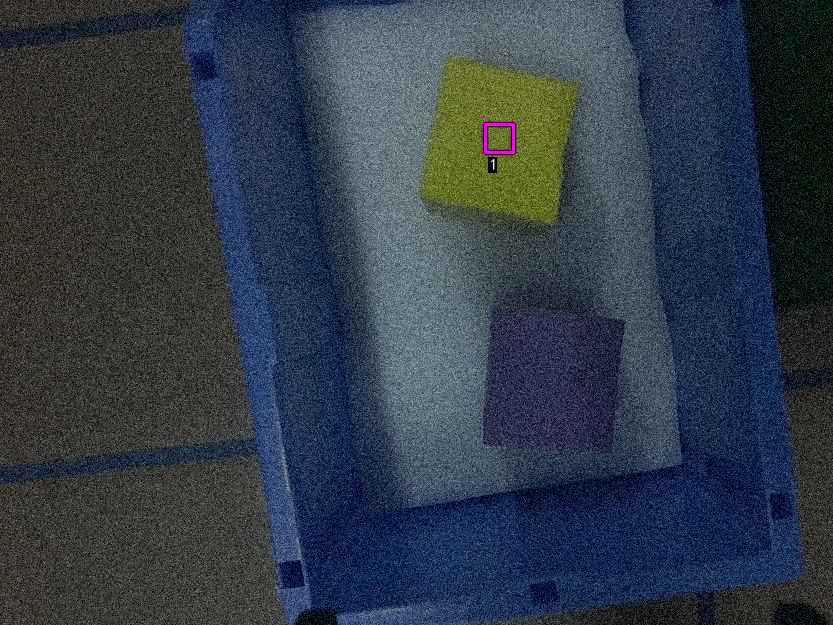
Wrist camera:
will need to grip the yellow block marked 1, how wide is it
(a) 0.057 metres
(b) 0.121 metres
(a)
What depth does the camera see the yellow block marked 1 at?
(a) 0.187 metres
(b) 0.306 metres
(b)
